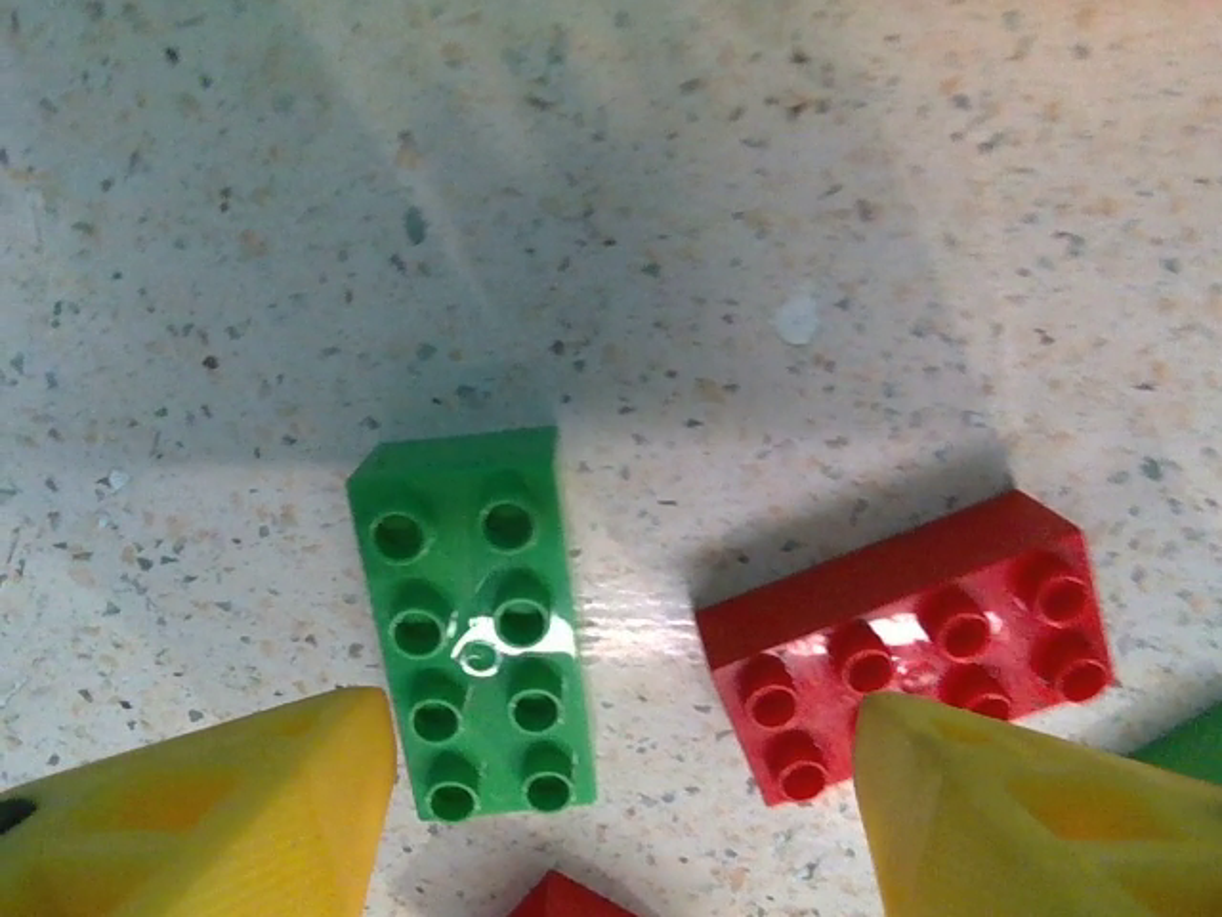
If a robot mixed up left and right and fetched what it thought was the left one of the green lego at (461,526) and the red lego at (969,610) in this image, which would it bring, the green lego at (461,526) or the red lego at (969,610)?
Answer:
the red lego
Measured horizontally, which side edge of the photo is a shorter distance from the red lego at (969,610): right or left?
Answer:
right
